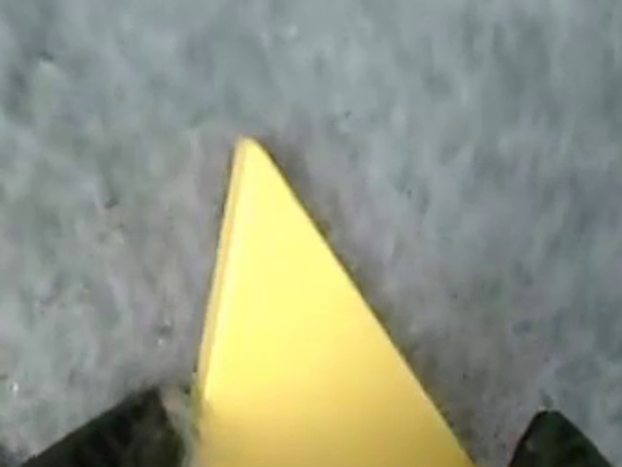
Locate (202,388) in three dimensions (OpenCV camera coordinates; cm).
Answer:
(-1.4, 2.0, 10.8)

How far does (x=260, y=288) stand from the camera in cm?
10.7

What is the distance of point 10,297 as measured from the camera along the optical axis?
101mm

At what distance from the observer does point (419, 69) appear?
0.11 metres

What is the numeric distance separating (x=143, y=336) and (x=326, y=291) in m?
0.03

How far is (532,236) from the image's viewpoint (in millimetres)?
119

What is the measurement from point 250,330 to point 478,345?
0.03 m

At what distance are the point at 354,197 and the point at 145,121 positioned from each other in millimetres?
29

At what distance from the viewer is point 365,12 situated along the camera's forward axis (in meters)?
0.11

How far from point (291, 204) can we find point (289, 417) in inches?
1.14

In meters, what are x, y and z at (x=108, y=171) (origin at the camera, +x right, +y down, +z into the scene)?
(-0.025, -0.008, 0.103)

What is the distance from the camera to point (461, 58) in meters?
0.11

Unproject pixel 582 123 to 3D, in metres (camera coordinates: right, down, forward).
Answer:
(0.036, -0.015, 0.117)

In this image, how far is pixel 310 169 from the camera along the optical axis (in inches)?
4.31

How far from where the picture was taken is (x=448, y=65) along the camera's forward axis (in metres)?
0.11

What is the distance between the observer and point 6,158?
10.0cm

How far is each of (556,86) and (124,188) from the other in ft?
0.19

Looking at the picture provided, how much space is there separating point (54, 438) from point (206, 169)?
1.60 inches
